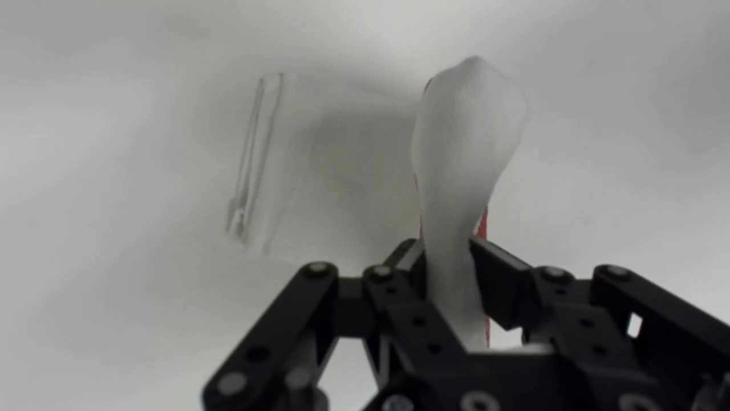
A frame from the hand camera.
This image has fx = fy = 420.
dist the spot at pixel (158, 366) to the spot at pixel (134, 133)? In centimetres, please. Roughly 20.6 cm.
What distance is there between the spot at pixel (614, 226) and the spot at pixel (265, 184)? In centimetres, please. Roughly 30.0 cm.
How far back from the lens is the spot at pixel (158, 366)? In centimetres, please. Roughly 37.5 cm.
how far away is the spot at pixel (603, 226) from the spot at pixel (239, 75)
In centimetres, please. Roughly 32.5 cm.
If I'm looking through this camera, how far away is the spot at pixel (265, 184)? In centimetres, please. Roughly 33.5 cm.
